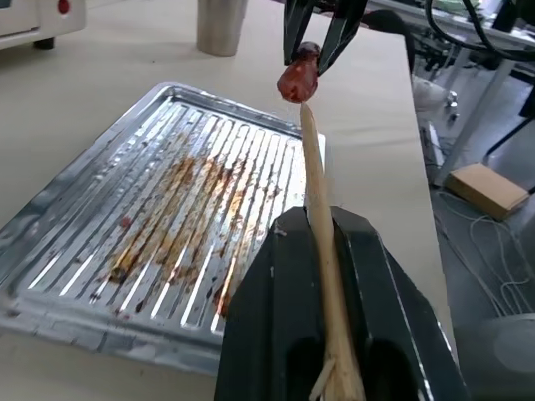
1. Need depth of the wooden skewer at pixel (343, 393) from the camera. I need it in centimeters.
5.9
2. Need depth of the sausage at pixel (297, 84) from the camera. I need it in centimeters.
19.8
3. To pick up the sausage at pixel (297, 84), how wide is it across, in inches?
0.7
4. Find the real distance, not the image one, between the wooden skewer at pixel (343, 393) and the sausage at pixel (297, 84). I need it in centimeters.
16.4
